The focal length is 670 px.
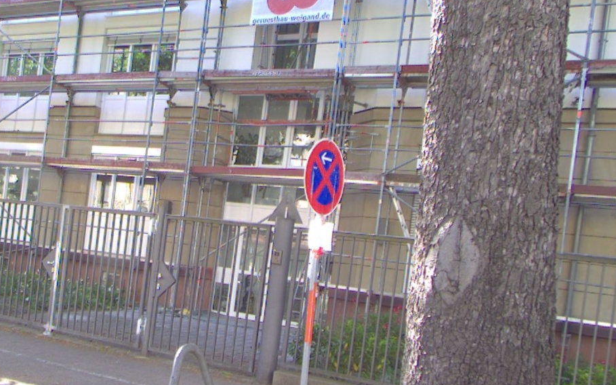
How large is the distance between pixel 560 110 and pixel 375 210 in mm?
10765

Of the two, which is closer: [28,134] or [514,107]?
[514,107]

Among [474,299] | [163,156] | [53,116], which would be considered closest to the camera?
[474,299]

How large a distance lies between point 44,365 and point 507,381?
5.92 meters

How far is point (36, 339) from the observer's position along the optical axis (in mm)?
9225

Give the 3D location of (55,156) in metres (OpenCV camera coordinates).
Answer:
(-6.74, -0.98, 17.32)

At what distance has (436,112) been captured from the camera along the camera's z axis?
3.63 metres

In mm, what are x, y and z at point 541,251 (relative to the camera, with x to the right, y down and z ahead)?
(1078, 282, 3396)

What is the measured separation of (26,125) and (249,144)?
6514 millimetres

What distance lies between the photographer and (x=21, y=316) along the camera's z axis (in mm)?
11146

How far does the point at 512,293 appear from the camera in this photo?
132 inches

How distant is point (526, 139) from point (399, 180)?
971 centimetres

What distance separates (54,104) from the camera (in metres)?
17.5

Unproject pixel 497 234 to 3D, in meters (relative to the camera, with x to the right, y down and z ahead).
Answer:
(0.88, 0.20, 3.37)

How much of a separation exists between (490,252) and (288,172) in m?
10.6

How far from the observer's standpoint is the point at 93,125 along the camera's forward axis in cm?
1703

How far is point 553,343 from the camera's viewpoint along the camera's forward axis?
3421mm

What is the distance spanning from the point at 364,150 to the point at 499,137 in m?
11.3

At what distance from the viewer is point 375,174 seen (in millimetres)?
14066

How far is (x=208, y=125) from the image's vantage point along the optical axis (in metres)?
15.5

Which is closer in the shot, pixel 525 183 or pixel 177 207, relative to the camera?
pixel 525 183

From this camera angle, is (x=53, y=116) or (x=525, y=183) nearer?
(x=525, y=183)

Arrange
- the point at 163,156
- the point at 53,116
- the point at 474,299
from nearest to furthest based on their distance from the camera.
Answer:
the point at 474,299 < the point at 163,156 < the point at 53,116
